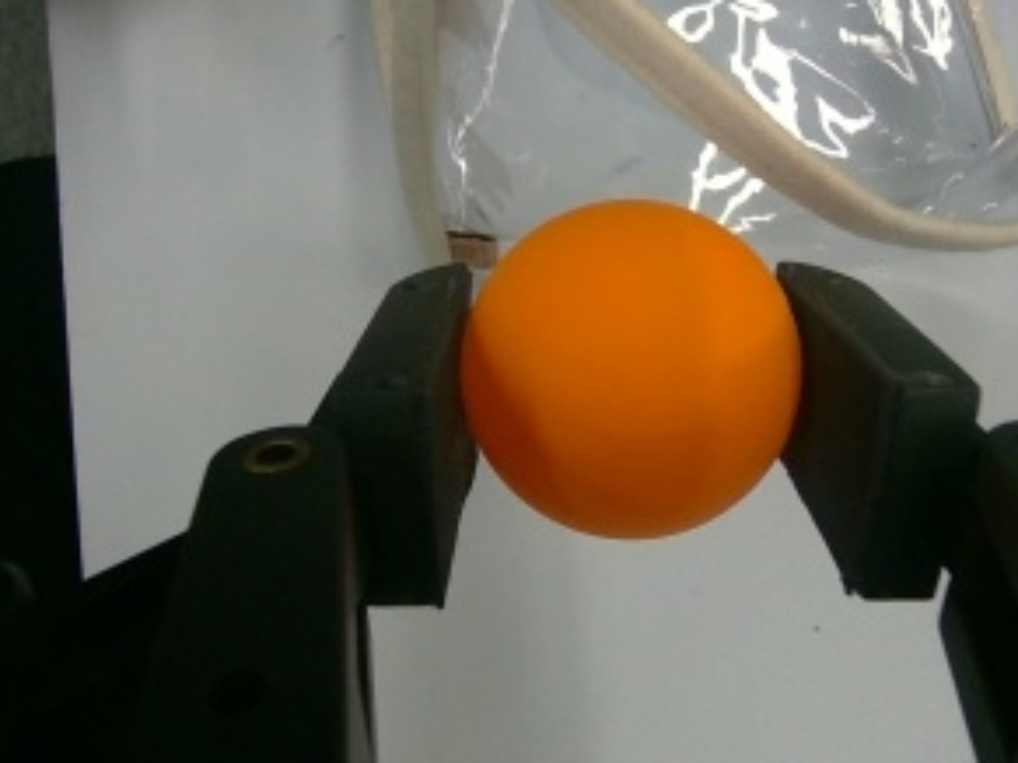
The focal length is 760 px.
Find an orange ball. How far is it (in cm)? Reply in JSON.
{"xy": [631, 362], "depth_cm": 8.7}
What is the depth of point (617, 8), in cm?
11.6
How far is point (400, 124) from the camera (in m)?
0.191
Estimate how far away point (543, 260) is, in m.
0.095
